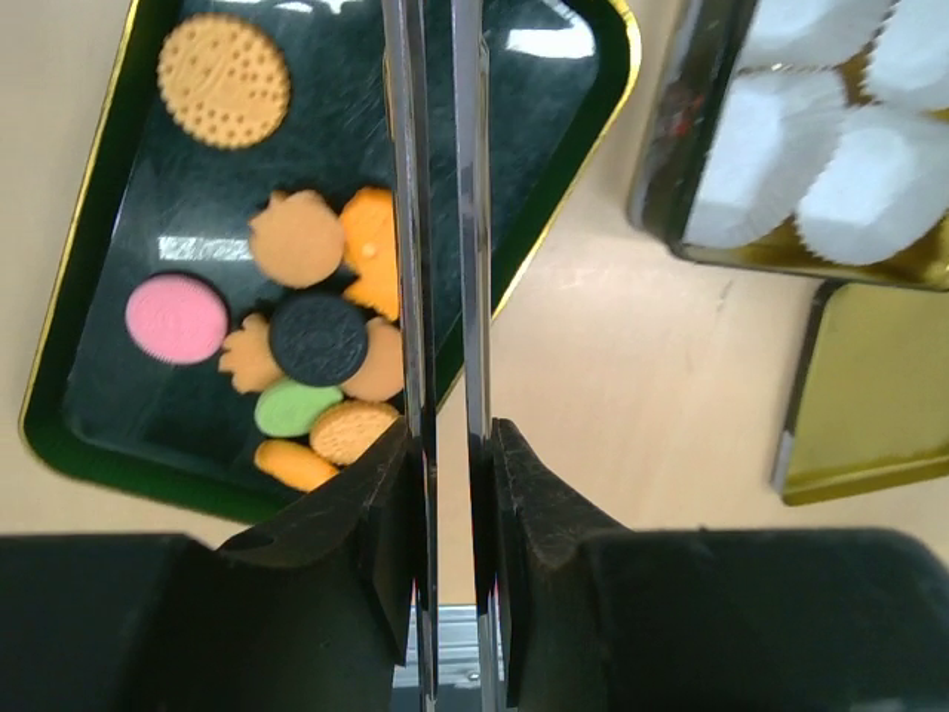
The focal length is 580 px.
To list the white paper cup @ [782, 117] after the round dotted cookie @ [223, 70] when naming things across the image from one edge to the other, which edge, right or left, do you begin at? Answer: left
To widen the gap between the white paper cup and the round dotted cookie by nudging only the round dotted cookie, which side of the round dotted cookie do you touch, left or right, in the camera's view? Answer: right
